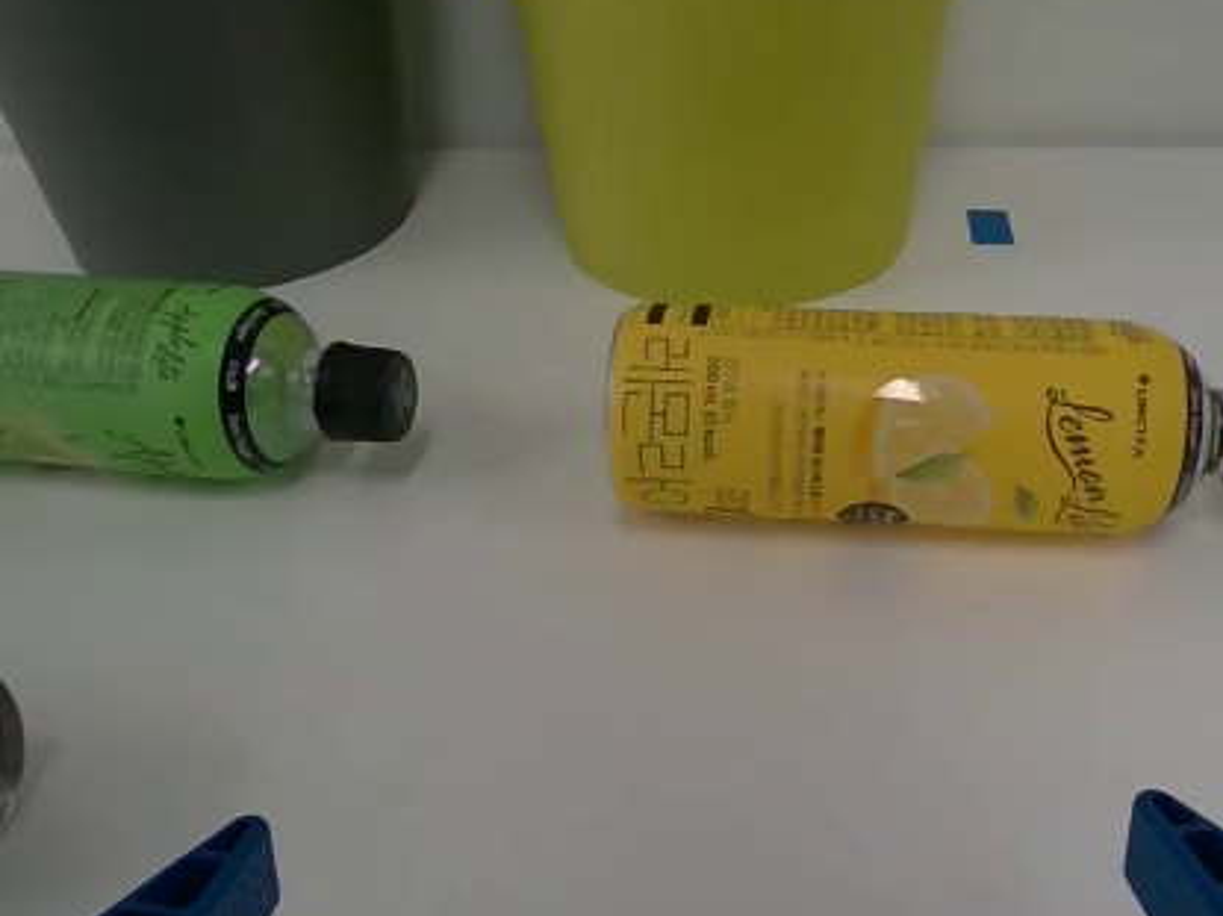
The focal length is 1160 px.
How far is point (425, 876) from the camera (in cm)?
26.5
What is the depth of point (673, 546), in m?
0.36
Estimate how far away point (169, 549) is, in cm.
36.1
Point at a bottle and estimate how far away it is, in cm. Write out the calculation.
Pixel: (906, 419)
Edges: (962, 526), (973, 317)
Span in the image = √((973 − 962)² + (526 − 317)²) = 209 px
Physical span ≈ 6.1 cm
Distance from the camera = focal length × physical span ÷ span in the image = 1160 × 6.1 ÷ 209 = 33.9 cm
